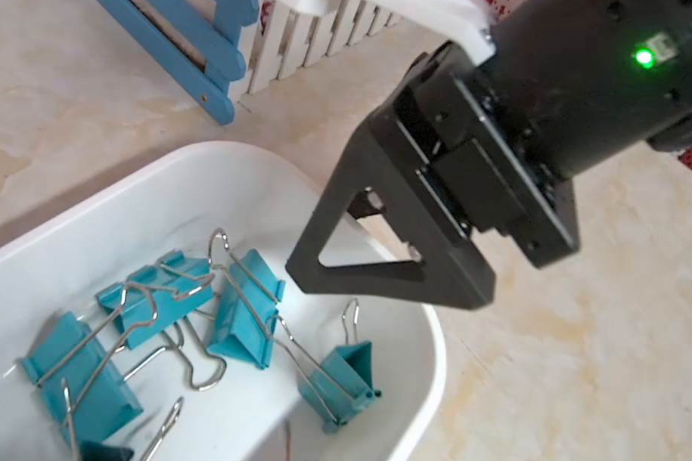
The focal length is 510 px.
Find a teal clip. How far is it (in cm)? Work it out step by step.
Pixel: (177, 278)
Opposite edges: (116, 320), (208, 266)
Apparent size = sqrt((208 - 116)**2 + (320 - 266)**2) = 107 px
Actual size ~ 5.5 cm
Depth = focal length * actual size / apparent size = 510 * 5.5 / 107 = 26.2 cm
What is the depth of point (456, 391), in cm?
29.2
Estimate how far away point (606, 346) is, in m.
0.340
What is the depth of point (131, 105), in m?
0.352
